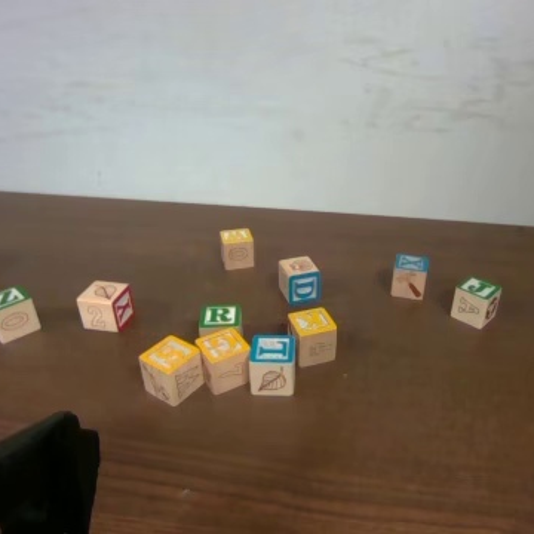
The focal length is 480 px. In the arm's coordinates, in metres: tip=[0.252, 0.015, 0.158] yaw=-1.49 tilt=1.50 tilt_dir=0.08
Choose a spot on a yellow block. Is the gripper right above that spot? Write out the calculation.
Yellow block: at (313, 321)
Where the gripper would land: below the image
Gap right in the image ≈ -0.004 m
Gap up in the image ≈ 0.237 m
Image right, in the arm's axes = (cos(yaw), sin(yaw)) = (cos(-1.49), sin(-1.49)) = (0.081, -0.997)
Image up, in the arm's axes = (-sin(yaw), cos(yaw)) = (0.997, 0.081)
Move = gap right × image right + gap up × image up = -0.004 × (0.081, -0.997) + 0.237 × (0.997, 0.081) = (0.236, 0.023) m
New position = tip + move = (0.252, 0.015) + (0.236, 0.023) = (0.488, 0.038) m
Distance to move = √(0.236² + 0.023²) = 0.237 m
Lined up (within 0.02 m)? 0.237 ≥ 0.02, so no
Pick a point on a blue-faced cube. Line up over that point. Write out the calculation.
Blue-faced cube: at (273, 347)
Where the gripper would land: below the image
Gap right in the image ≈ -0.032 m
Gap up in the image ≈ 0.204 m
Image right, in the arm's axes = (cos(yaw), sin(yaw)) = (cos(-1.49), sin(-1.49)) = (0.081, -0.997)
Image up, in the arm's axes = (-sin(yaw), cos(yaw)) = (0.997, 0.081)
Move = gap right × image right + gap up × image up = -0.032 × (0.081, -0.997) + 0.204 × (0.997, 0.081) = (0.201, 0.048) m
New position = tip + move = (0.252, 0.015) + (0.201, 0.048) = (0.453, 0.063) m
Distance to move = √(0.201² + 0.048²) = 0.207 m
Lined up before the move (within 0.02 m)? 0.207 ≥ 0.02, so no
